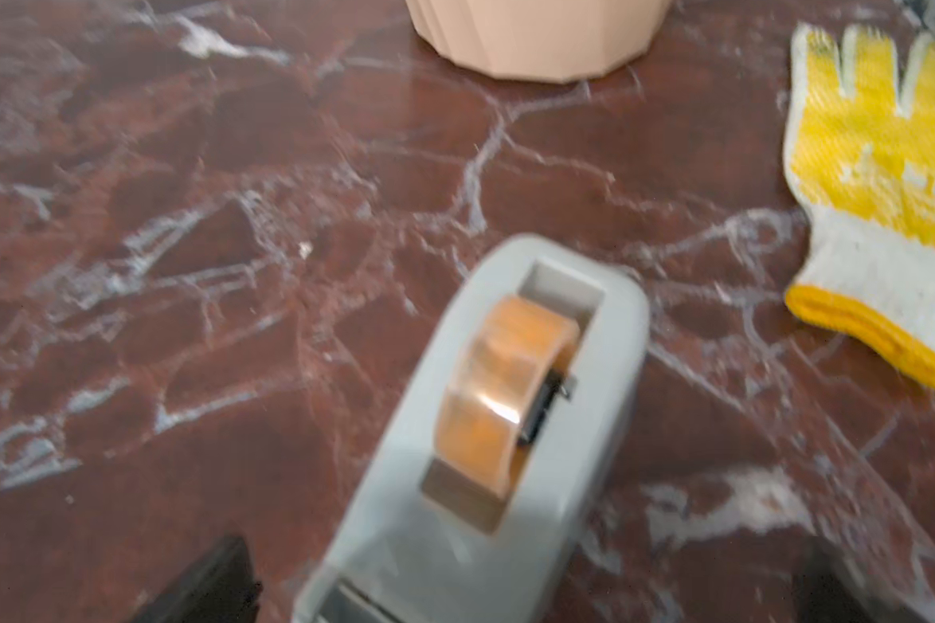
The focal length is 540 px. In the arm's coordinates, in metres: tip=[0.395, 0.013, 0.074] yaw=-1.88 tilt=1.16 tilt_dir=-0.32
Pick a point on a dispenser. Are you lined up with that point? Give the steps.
Dispenser: pixel (475, 491)
Going straight down, the gripper lands at: (516, 601)
Gap right in the picture ≈ -0.011 m
Gap up in the picture ≈ 0.021 m
Picture right, in the arm's axes = (cos(yaw), sin(yaw)) = (cos(-1.88), sin(-1.88)) = (-0.304, -0.953)
Picture up, in the arm's axes = (-sin(yaw), cos(yaw)) = (0.953, -0.304)
Move = gap right * picture right + gap up * picture up = -0.011 * (-0.304, -0.953) + 0.021 * (0.953, -0.304) = (0.023, 0.004) m
Target = tip + move = (0.395, 0.013) + (0.023, 0.004) = (0.418, 0.017) m
Distance to move = sqrt(0.023^2 + 0.004^2) = 0.023 m
Lined up (within 0.02 m)? 0.023 >= 0.02, so no
